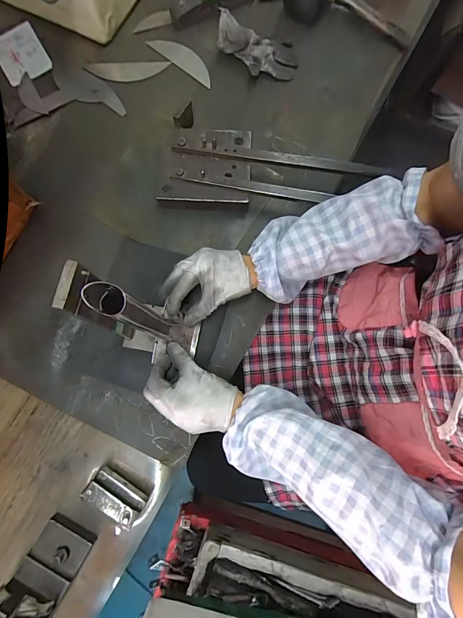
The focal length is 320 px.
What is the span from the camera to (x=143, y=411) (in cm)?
44.3

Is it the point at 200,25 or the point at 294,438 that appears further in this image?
the point at 200,25

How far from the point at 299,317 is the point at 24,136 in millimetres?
549

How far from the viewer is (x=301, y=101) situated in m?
0.556

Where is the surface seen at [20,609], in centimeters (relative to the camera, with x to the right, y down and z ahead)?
(-22.4, 31.9, 34.1)

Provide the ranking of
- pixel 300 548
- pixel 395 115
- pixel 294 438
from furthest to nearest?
1. pixel 395 115
2. pixel 300 548
3. pixel 294 438

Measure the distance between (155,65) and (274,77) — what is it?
20.6 centimetres

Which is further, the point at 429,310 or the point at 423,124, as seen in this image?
the point at 423,124

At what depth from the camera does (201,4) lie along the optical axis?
54.9 centimetres

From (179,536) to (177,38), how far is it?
908 millimetres

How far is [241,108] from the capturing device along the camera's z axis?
1.788 feet

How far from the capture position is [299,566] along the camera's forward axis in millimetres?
525

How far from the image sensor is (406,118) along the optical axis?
1.285 meters

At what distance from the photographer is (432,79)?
1151 millimetres

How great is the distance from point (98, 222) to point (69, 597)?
50.1 centimetres

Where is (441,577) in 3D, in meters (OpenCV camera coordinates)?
(0.163, 0.209, 0.250)

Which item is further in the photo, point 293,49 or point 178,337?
point 293,49

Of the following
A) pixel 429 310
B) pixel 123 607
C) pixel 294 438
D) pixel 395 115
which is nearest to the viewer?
pixel 429 310

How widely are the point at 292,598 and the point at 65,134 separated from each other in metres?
0.833

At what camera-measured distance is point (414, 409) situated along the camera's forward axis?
1.235ft

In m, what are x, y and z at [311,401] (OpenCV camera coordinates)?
(0.131, 0.152, 0.527)

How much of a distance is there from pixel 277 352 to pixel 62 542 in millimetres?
377

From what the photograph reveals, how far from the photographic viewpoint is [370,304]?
1.530ft
